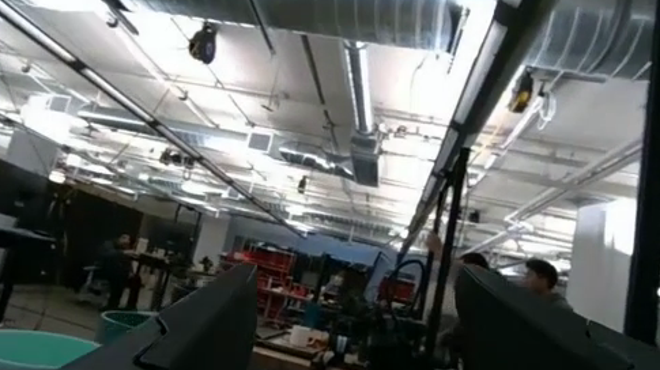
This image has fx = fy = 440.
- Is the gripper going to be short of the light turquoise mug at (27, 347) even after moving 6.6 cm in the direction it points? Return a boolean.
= true
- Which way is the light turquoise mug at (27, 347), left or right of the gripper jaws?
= left
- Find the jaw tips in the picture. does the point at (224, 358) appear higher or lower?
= lower
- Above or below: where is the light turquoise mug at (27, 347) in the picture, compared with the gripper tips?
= below
